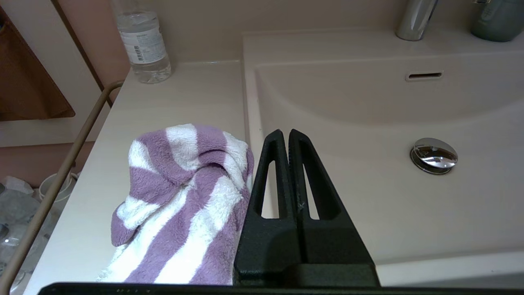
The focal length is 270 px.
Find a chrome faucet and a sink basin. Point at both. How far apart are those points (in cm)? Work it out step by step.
Chrome faucet: at (417, 13), depth: about 44.8 cm
Sink basin: at (373, 91), depth: about 47.3 cm
Difference in the image plane: about 14.3 cm
Depth difference = 47.3 - 44.8 = 2.5 cm
Straight-line distance = sqrt(difference in the image plane^2 + depth difference^2) = sqrt(14.3^2 + 2.5^2) = 14.5 cm
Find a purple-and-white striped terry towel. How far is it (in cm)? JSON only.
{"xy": [177, 222], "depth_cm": 22.6}
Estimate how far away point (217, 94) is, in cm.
45.7
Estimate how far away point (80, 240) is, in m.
0.279
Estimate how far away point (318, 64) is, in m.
0.436
